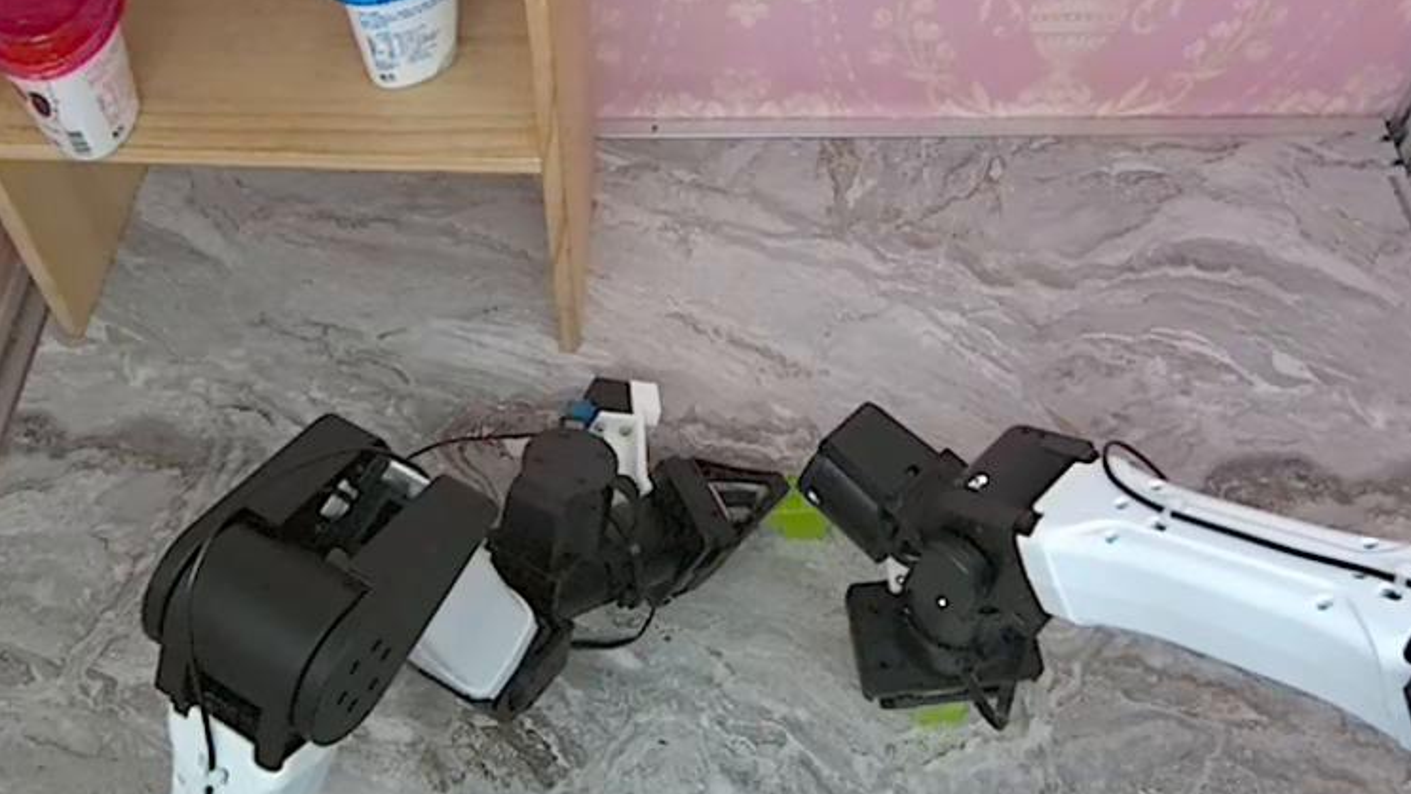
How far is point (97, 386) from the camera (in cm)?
106.7
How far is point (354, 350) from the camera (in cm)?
108.5
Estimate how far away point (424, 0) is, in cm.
89.7
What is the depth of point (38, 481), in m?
1.013
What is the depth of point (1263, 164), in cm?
121.1
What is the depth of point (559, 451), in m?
0.828
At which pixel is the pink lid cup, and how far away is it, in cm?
(54, 23), 84.2 cm
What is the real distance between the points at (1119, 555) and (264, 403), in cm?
68.0
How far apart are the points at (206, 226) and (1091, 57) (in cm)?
75.8
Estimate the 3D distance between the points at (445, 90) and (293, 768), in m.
0.507
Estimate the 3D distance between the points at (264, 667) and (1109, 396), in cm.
71.1
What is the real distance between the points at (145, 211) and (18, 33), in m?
0.350
